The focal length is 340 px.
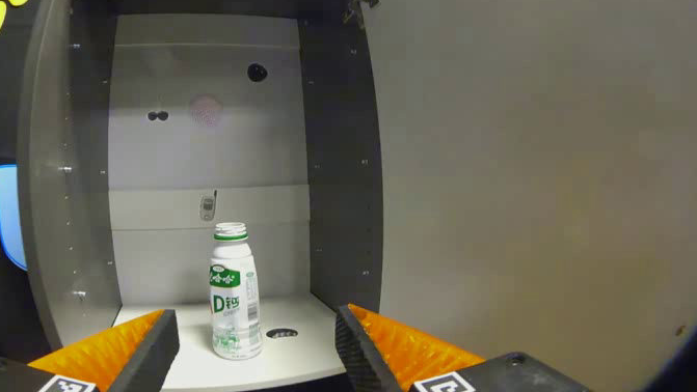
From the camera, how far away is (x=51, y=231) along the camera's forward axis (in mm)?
218

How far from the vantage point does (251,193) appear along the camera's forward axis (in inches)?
22.09

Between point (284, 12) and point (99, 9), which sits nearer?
point (99, 9)

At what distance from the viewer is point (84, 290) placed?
0.290 metres

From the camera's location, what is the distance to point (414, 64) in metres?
0.305

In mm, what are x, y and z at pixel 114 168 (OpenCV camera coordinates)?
(-382, -43, 448)

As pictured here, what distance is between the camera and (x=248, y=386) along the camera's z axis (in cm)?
30.8

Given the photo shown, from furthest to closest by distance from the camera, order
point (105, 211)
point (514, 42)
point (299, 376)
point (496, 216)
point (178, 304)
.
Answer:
1. point (178, 304)
2. point (105, 211)
3. point (299, 376)
4. point (496, 216)
5. point (514, 42)

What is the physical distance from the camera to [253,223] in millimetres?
568

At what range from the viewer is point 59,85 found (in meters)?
0.226

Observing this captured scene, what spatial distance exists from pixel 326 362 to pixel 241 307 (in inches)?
5.29

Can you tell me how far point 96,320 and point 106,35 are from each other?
505 millimetres

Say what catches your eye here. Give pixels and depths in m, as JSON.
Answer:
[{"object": "white bottle", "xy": [235, 291], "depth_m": 0.351}, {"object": "grey cabinet door", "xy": [527, 131], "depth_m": 0.216}]

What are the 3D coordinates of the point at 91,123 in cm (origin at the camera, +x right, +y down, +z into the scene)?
(-35.0, -10.7, 34.8)

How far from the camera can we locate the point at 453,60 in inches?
10.35

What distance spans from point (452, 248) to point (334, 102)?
306 mm

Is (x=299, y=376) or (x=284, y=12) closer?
(x=299, y=376)

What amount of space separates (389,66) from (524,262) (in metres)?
0.262
